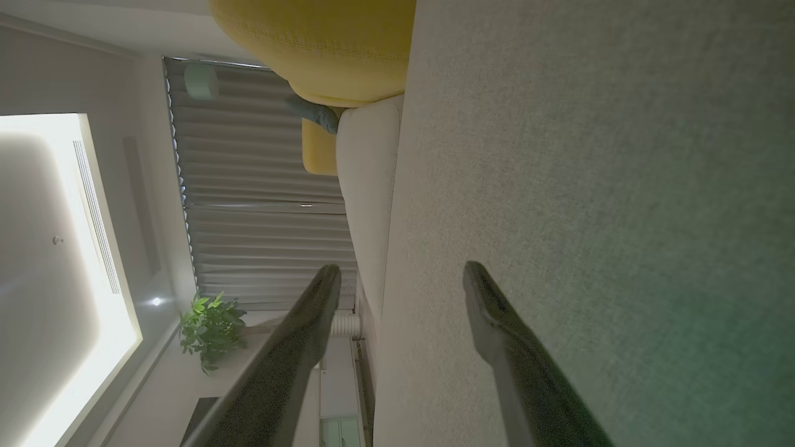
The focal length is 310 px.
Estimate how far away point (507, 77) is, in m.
0.154
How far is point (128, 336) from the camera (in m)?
3.121
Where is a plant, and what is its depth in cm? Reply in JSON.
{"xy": [212, 332], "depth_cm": 320.9}
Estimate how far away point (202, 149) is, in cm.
335.8
